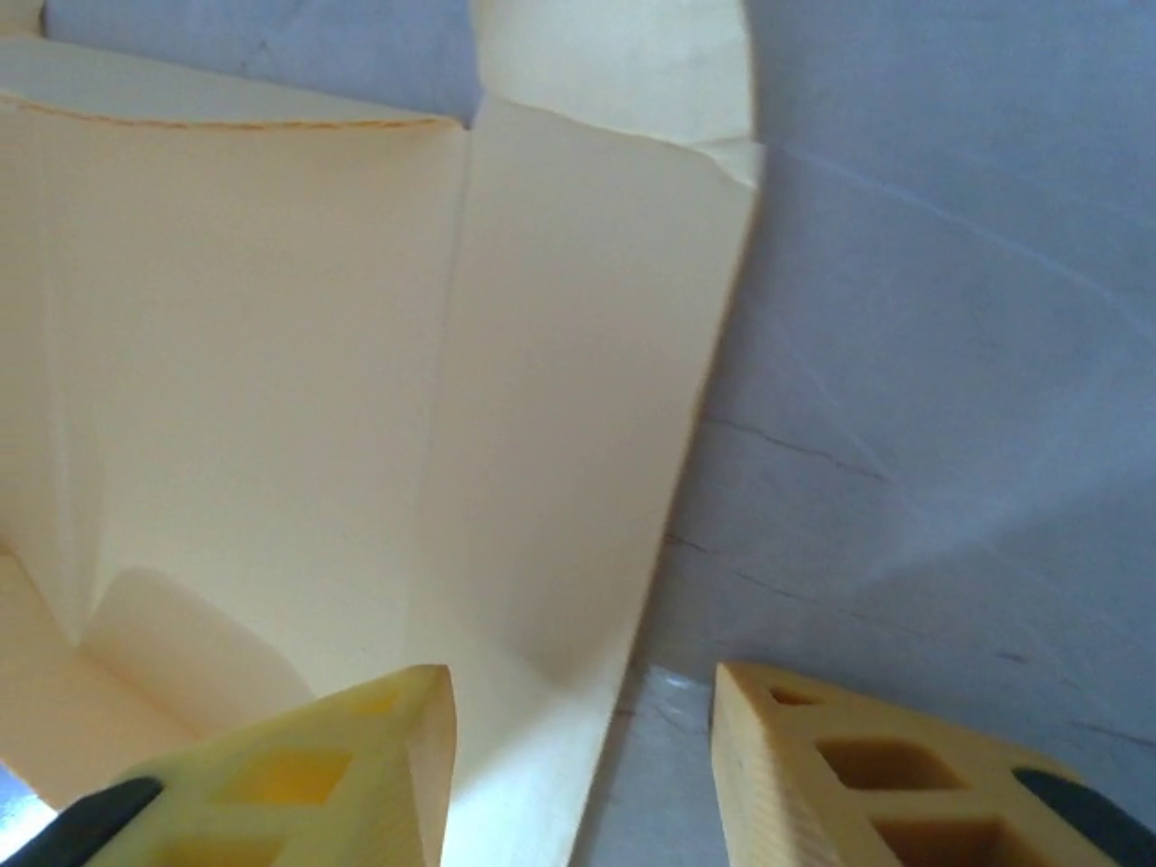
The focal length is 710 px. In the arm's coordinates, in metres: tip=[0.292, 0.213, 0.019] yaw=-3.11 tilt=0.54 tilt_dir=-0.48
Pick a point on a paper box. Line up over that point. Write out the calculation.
Paper box: pixel (271, 362)
Where the gripper would land: (611, 670)
Error right in the image ≈ -0.063 m
Error up in the image ≈ 0.042 m
Image right, in the arm's axes = (cos(yaw), sin(yaw)) = (cos(-3.11), sin(-3.11)) = (-1.000, -0.032)
Image up, in the arm's axes = (-sin(yaw), cos(yaw)) = (0.032, -1.000)
Move = error right · image right + error up · image up = -0.063 · (-1.000, -0.032) + 0.042 · (0.032, -1.000) = (0.064, -0.040) m
Goal = tip + move = (0.292, 0.213) + (0.064, -0.040) = (0.356, 0.173) m
Length of the move = √(0.064² + (-0.040)²) = 0.075 m
Lined up to begin with (within 0.02 m)? 0.075 ≥ 0.02, so no
